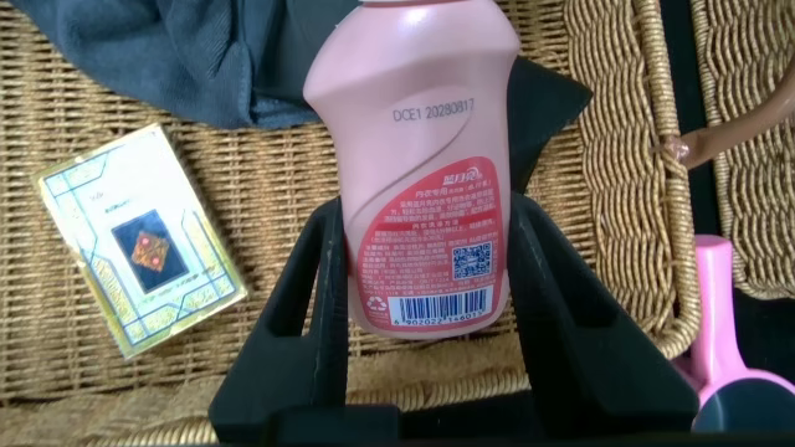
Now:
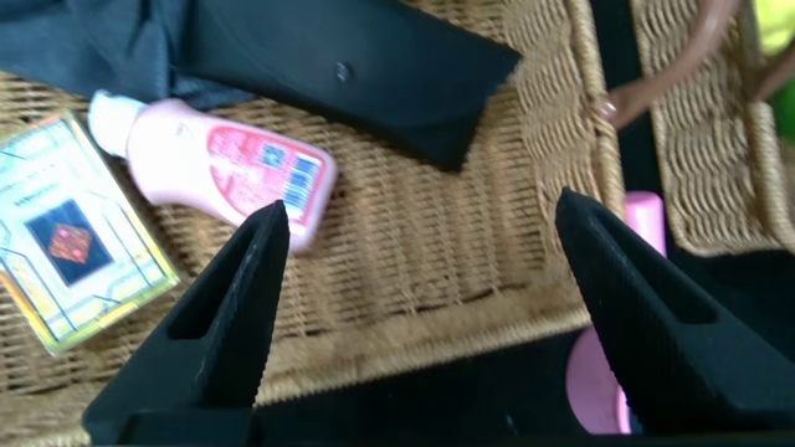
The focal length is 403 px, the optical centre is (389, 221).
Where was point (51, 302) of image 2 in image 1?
[129, 306]
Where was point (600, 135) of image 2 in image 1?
[671, 175]
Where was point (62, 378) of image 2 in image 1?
[129, 380]
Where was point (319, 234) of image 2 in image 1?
hidden
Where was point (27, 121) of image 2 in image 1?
[116, 132]
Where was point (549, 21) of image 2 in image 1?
[621, 59]
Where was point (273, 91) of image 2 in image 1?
hidden
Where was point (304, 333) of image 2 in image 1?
[360, 353]
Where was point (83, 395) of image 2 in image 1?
[151, 399]
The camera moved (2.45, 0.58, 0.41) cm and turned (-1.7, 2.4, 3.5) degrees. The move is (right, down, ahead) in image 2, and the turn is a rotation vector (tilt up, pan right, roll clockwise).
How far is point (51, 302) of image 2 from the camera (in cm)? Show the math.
In image 1: (129, 306)
Lens distortion: small
Without the rotation = (129, 306) rotated by (1.7, -2.4, -3.5) degrees = (112, 312)
Shift in x = 112 - 51 = 61 px
Pixels from centre = 112 - 389 = -277 px
Depth = (focal length · move right - pixels from centre · move ahead) / shift = (403 · 2.45 - (-277) · 0.41) / 61 = (987.35 - (-113.57)) / 61 = 1100.92 / 61 = 18.0 cm
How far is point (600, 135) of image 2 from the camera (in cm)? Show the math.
In image 1: (671, 175)
Lens distortion: small
Without the rotation = (671, 175) rotated by (1.7, -2.4, -3.5) degrees = (644, 148)
Shift in x = 644 - 600 = 44 px
Pixels from centre = 644 - 389 = 255 px
Depth = (focal length · move right - pixels from centre · move ahead) / shift = (403 · 2.45 - 255 · 0.41) / 44 = (987.35 - 104.55) / 44 = 882.8 / 44 = 20.1 cm
